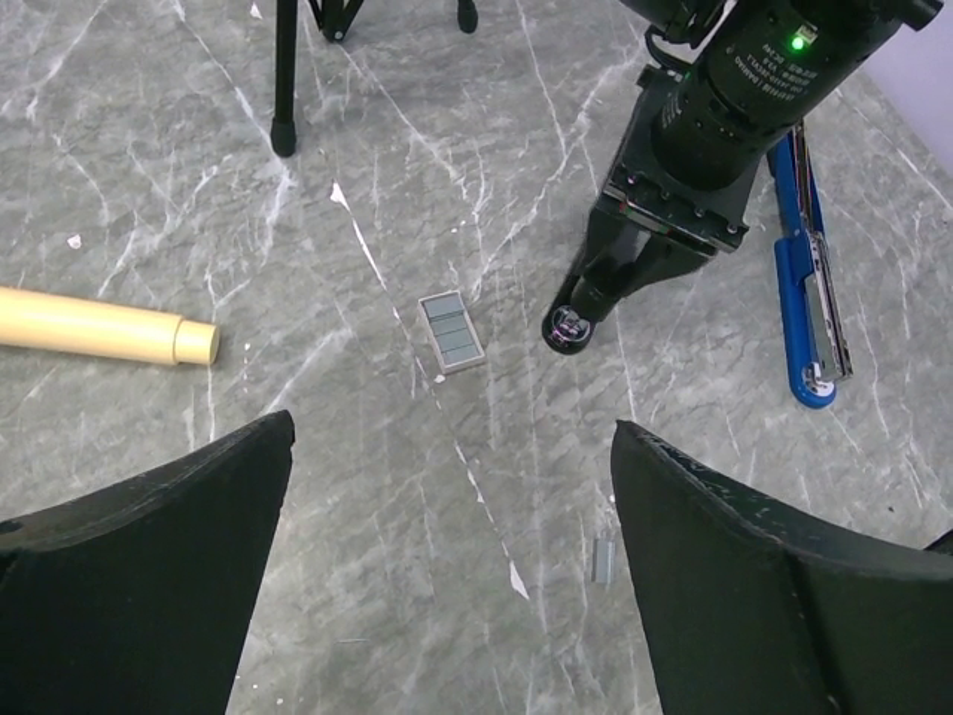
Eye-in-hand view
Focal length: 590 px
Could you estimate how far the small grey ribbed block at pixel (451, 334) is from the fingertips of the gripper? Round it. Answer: ~26 cm
